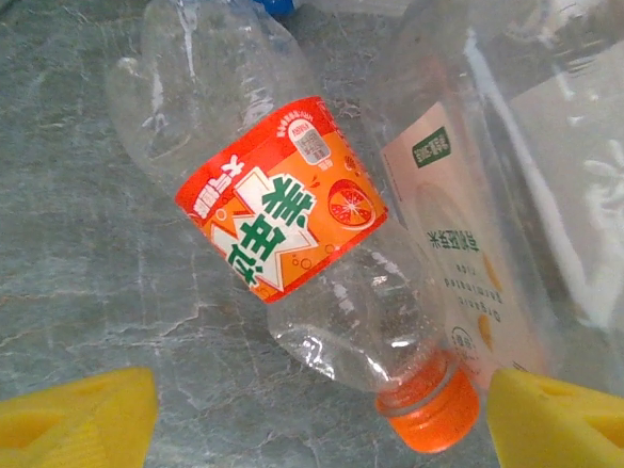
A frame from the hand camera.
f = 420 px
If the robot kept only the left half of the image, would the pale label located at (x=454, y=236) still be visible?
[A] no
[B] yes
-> [A] no
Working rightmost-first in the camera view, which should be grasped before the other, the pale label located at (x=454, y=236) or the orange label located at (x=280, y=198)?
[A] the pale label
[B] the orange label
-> [A] the pale label
